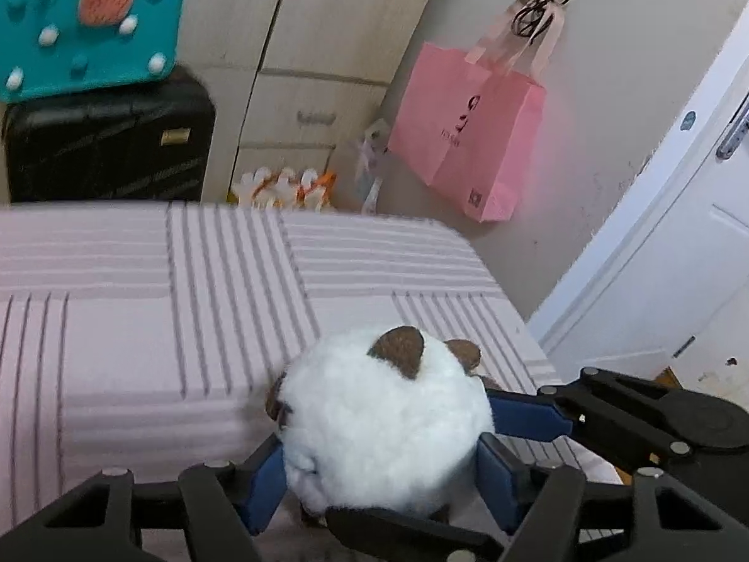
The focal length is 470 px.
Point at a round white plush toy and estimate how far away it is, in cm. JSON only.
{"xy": [384, 426], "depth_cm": 12.5}
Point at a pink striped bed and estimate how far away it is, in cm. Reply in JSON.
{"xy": [91, 348], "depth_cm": 18.0}
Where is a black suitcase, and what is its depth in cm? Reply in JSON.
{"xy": [110, 139], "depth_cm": 57.2}
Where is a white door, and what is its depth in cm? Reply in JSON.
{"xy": [739, 171], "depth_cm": 65.7}
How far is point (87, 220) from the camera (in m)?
0.226
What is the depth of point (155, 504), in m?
0.084
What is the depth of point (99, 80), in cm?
53.3
